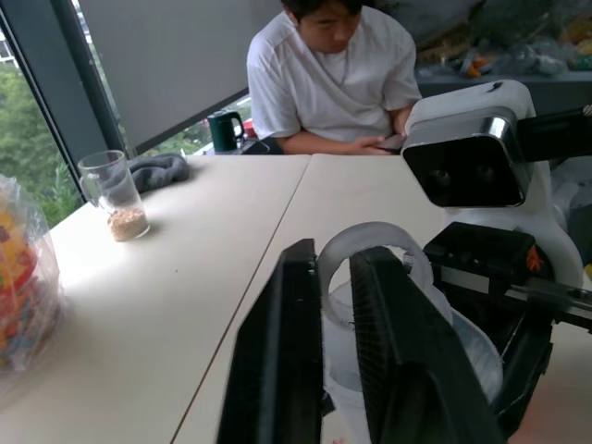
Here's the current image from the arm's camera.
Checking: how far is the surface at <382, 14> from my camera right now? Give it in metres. Around 0.956 metres.
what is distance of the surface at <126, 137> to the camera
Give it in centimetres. Around 102.2 centimetres.
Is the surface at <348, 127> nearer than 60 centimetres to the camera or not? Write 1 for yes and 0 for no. 0
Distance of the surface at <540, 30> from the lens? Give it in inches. Around 50.1 inches.
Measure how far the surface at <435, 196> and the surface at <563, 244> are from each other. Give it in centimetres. Around 5.4 centimetres.
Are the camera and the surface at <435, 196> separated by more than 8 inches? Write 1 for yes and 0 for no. 0
